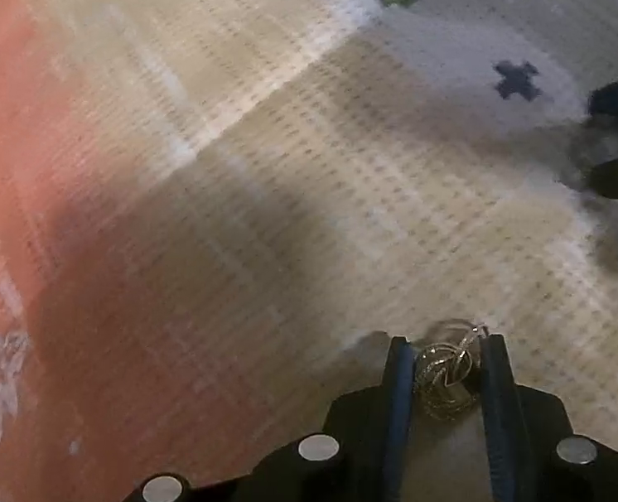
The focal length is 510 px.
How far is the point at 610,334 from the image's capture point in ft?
0.36

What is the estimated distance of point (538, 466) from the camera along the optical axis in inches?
2.73

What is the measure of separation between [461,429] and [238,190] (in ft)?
0.29

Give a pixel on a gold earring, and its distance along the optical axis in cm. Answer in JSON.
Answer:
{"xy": [449, 380], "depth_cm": 11.3}

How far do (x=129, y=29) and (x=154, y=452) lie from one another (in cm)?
15.3

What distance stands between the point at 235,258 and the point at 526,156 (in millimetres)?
86

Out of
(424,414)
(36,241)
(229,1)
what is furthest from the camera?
(229,1)

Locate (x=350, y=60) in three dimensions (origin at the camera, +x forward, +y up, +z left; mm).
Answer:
(154, 61, -11)

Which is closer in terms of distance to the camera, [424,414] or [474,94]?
[424,414]

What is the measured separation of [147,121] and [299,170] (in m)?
0.06

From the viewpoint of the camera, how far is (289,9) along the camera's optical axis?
0.551ft

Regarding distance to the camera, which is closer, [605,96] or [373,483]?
[373,483]

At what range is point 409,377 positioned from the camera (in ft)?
0.34

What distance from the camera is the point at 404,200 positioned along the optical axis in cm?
13.4

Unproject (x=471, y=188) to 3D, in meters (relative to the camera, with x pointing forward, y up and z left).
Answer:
(0.131, 0.017, -0.043)

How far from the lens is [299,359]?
0.13 metres

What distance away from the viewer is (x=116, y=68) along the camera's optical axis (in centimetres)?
17.6

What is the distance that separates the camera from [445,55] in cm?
14.8
